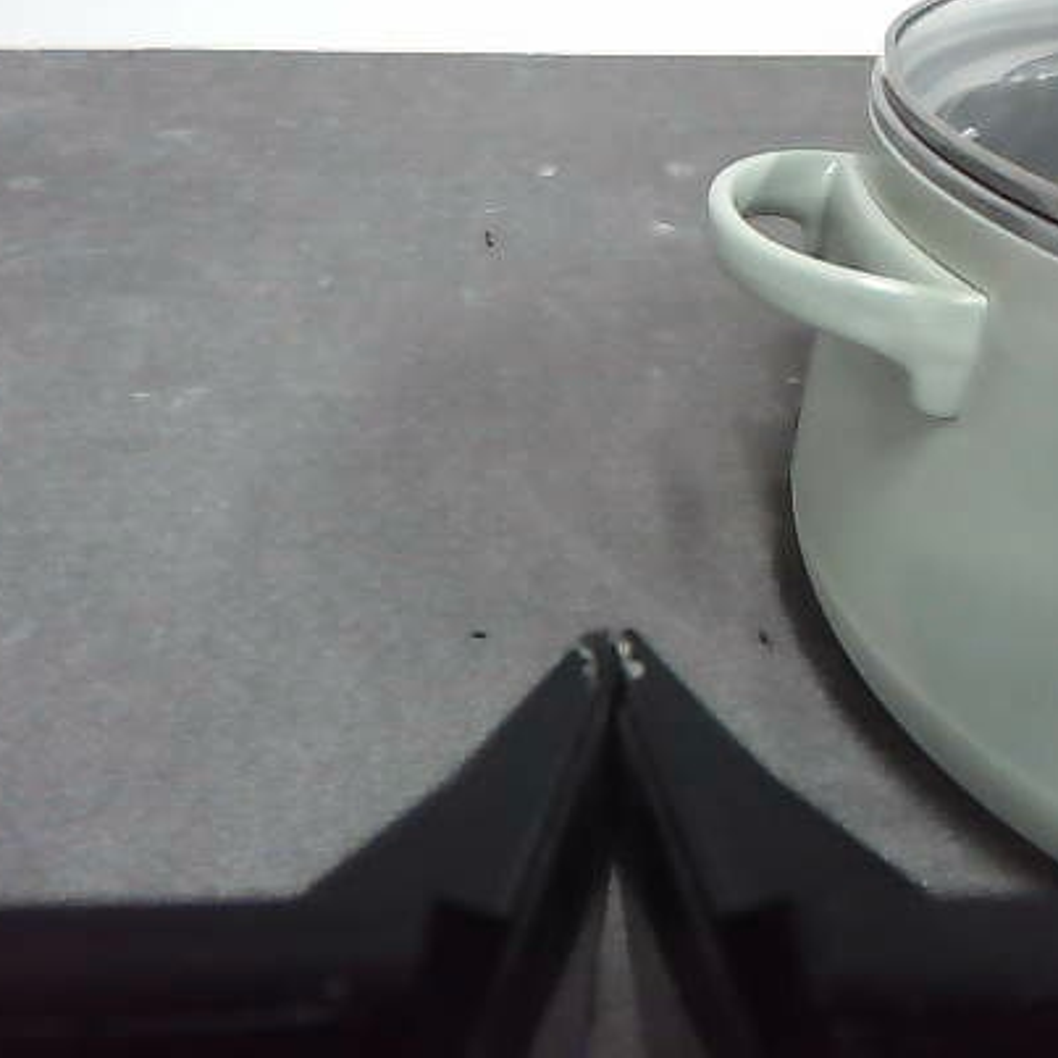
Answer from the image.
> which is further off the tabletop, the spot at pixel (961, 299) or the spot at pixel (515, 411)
spot at pixel (961, 299)
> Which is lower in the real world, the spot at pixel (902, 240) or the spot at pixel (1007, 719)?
spot at pixel (1007, 719)
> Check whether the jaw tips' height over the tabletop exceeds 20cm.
no
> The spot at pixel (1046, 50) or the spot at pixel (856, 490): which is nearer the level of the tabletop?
spot at pixel (856, 490)
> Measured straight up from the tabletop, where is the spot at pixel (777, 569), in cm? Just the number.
0.0
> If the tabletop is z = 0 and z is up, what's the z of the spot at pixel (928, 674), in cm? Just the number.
3.9
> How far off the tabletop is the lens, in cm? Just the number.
21.2
